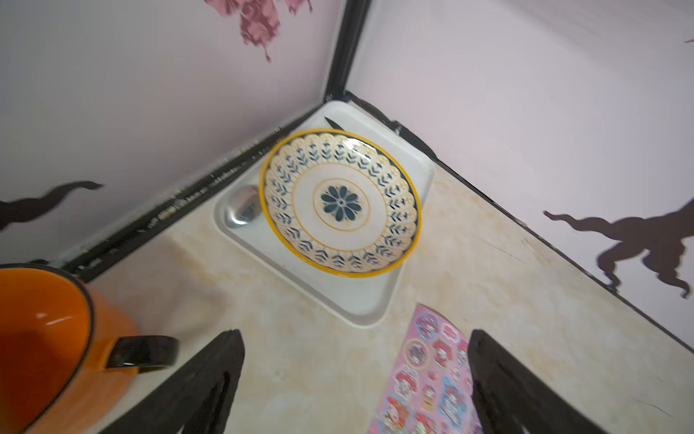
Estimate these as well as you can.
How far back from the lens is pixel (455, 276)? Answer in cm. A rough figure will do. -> 32cm
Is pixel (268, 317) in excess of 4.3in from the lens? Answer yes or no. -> yes
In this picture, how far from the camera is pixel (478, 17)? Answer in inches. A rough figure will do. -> 14in
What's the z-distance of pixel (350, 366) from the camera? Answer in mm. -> 228mm
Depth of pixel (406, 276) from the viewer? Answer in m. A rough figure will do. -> 0.30m
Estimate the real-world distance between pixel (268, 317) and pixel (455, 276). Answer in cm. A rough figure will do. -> 24cm
